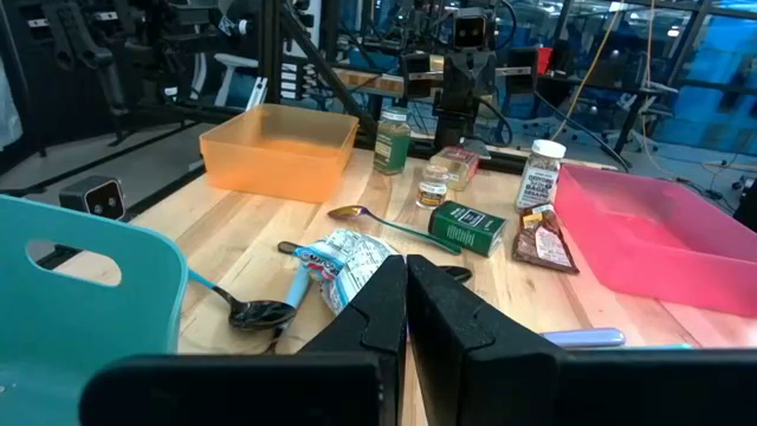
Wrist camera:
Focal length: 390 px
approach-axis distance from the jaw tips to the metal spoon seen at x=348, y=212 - 367 mm.
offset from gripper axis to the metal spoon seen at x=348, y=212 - Left 50 mm and down 116 mm.
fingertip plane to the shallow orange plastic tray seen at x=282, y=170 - 401 mm.
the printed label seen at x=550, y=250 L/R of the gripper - Right.
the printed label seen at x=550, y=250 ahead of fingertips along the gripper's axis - 345 mm.
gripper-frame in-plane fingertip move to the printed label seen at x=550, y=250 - Right 206 mm and down 158 mm.
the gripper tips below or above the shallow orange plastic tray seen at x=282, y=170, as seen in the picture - Below.
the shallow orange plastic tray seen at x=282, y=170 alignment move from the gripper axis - Left 139 mm and down 70 mm.
